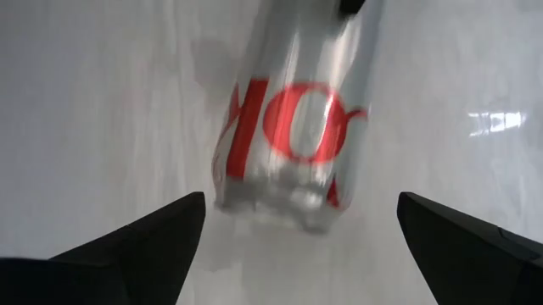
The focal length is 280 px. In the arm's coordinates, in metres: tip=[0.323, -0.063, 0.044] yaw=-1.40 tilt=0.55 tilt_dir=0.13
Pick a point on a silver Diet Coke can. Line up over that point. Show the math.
Silver Diet Coke can: at (285, 158)
Going straight down, the gripper lands at: (299, 202)
Offset right in the picture: about -0.006 m
Offset up in the picture: about 0.015 m
Picture right, in the arm's axes = (cos(yaw), sin(yaw)) = (cos(-1.40), sin(-1.40)) = (0.170, -0.985)
Picture up, in the arm's axes = (-sin(yaw), cos(yaw)) = (0.985, 0.170)
Move = offset right * picture right + offset up * picture up = -0.006 * (0.170, -0.985) + 0.015 * (0.985, 0.170) = (0.014, 0.008) m
New position = tip + move = (0.323, -0.063) + (0.014, 0.008) = (0.337, -0.055) m
Distance to move = sqrt(0.014^2 + 0.008^2) = 0.016 m
Lined up already (within 0.02 m)? 0.016 < 0.02, so yes
